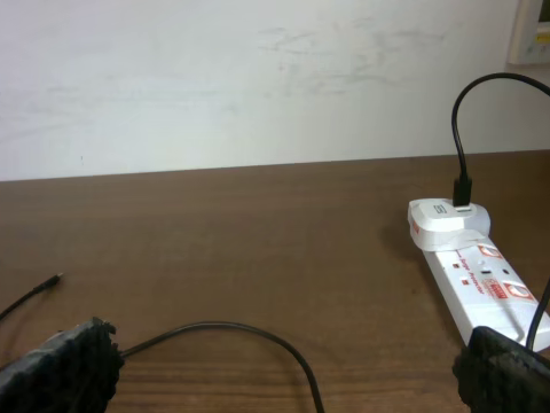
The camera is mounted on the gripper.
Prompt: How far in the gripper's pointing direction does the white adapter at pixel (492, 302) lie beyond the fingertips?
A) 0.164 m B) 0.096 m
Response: A) 0.164 m

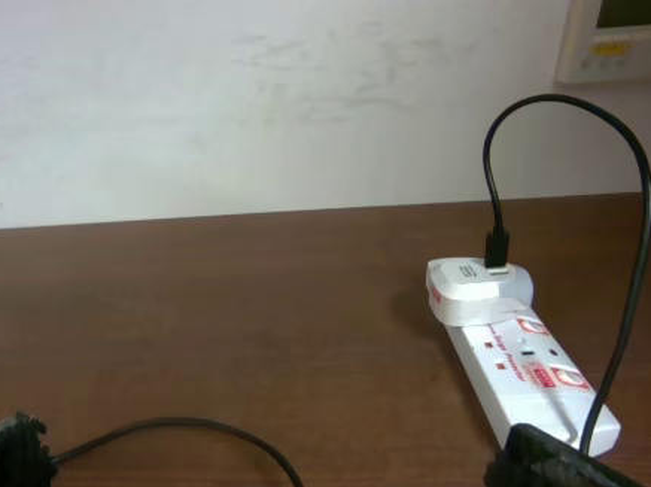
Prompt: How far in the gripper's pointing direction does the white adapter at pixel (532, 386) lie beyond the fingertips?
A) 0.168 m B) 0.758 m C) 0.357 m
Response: A) 0.168 m

